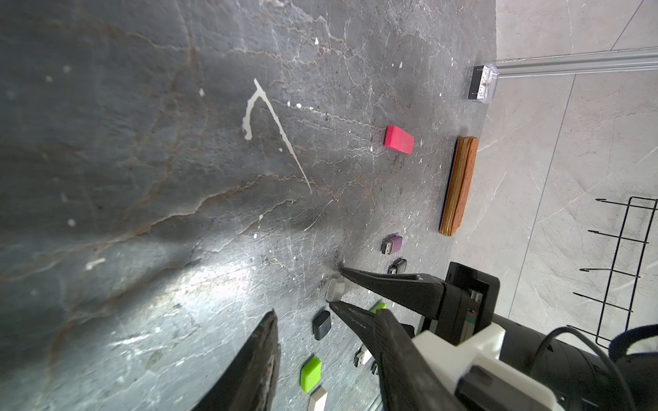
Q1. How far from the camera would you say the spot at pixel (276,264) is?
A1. ~137 millimeters

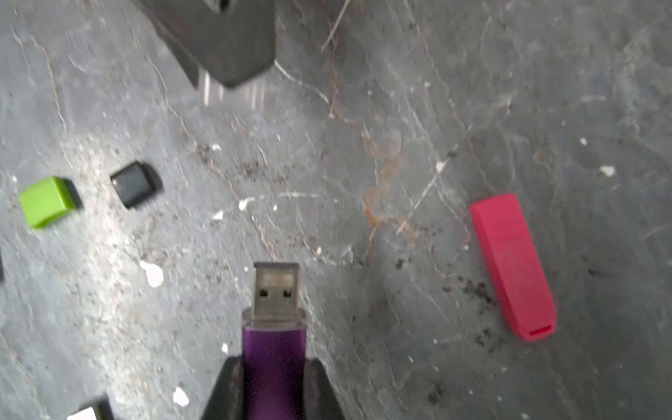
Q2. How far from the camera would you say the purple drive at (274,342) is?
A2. ~90 millimeters

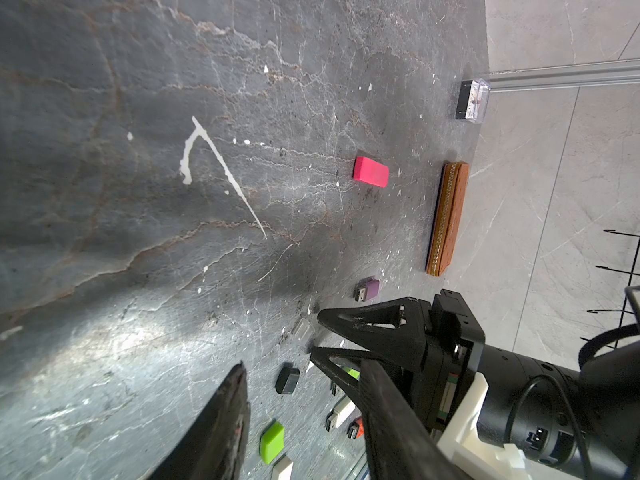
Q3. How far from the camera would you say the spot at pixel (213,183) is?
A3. ~117 millimeters

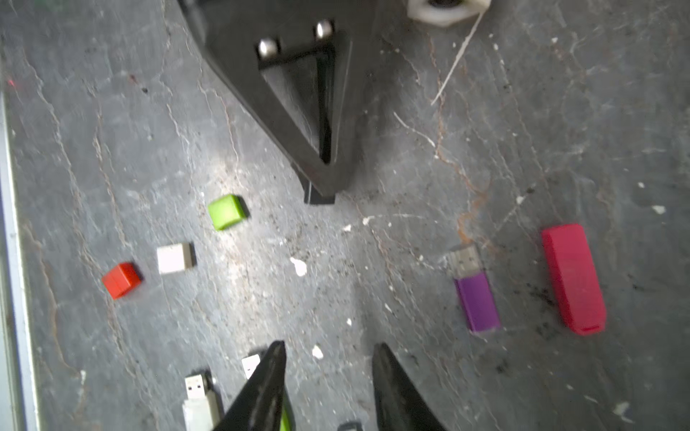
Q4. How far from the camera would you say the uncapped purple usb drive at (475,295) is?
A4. ~142 millimeters

